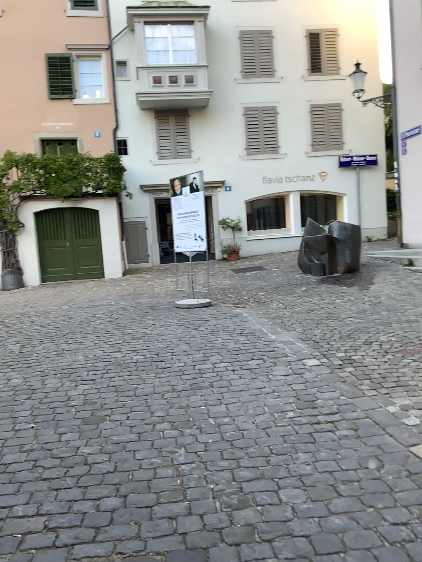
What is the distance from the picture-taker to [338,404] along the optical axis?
3412 millimetres

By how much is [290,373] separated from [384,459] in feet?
5.17

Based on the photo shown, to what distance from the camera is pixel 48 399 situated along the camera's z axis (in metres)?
3.81

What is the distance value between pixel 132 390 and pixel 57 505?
1.62 metres

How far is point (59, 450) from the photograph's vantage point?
9.60 feet

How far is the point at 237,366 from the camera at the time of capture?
445 cm

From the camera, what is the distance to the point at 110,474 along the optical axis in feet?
8.52

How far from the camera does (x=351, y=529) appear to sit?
2.04 meters

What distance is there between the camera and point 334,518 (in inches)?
83.5

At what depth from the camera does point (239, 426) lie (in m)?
3.15

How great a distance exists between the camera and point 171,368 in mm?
4480

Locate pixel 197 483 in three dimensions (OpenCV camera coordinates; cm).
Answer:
(-6, 110, 246)

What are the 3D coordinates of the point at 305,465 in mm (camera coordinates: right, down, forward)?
(530, 1059, 2588)

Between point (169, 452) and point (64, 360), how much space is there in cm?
245

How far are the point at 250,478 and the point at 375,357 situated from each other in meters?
2.32

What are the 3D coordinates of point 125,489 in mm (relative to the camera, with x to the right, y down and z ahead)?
(-443, 1123, 2436)
